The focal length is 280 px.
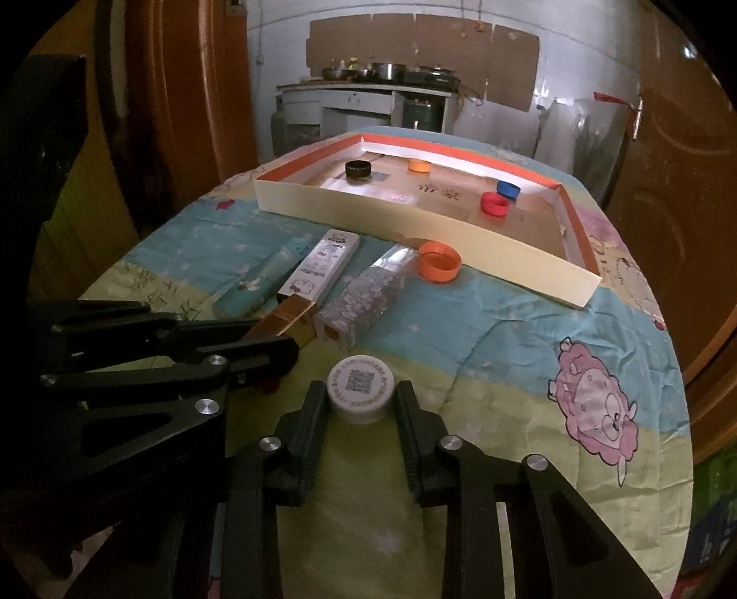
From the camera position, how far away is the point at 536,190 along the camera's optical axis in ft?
0.99

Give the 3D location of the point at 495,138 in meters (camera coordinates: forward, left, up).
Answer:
(1.590, -0.949, 1.266)

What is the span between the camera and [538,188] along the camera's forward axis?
300mm

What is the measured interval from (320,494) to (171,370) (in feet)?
0.24

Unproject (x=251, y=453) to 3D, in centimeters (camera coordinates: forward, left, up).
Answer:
(7.0, 3.2, -4.0)

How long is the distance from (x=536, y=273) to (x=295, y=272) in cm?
16.3

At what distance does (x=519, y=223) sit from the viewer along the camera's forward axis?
0.798ft

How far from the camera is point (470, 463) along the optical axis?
2.66 inches

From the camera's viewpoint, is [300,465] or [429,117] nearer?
[300,465]

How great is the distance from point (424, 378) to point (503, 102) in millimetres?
2204

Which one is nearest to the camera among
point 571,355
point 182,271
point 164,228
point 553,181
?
point 571,355

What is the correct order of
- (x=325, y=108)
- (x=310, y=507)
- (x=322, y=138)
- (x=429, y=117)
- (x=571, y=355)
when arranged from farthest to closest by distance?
(x=322, y=138) > (x=325, y=108) > (x=429, y=117) > (x=571, y=355) > (x=310, y=507)

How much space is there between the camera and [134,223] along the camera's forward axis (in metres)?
0.23

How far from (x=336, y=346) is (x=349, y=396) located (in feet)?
0.12

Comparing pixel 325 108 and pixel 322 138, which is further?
pixel 322 138

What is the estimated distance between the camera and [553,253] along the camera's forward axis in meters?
0.21

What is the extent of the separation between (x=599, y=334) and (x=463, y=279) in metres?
0.11

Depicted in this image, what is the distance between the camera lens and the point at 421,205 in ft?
0.83

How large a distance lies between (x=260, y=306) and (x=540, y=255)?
0.600 feet

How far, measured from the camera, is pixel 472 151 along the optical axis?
456 millimetres

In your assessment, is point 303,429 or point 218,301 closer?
point 303,429

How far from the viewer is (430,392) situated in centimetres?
12.9

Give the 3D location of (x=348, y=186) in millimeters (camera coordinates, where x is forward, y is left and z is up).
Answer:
(279, 16, 136)
